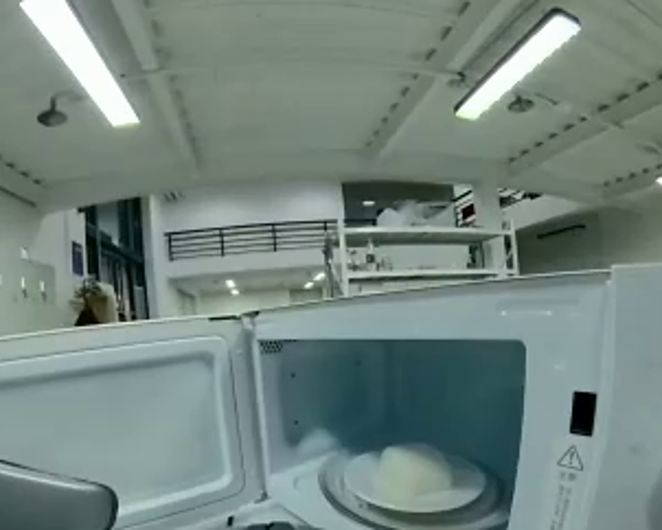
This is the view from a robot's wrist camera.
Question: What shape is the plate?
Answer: Round

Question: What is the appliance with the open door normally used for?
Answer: It is a microwave, normally used for heating food.

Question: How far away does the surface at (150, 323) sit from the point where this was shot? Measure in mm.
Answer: 300mm

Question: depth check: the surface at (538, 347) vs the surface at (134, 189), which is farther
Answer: the surface at (134, 189)

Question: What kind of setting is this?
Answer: It is a large indoor space with a high white ceiling and long ceiling lights.

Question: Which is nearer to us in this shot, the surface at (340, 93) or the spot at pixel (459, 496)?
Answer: the spot at pixel (459, 496)

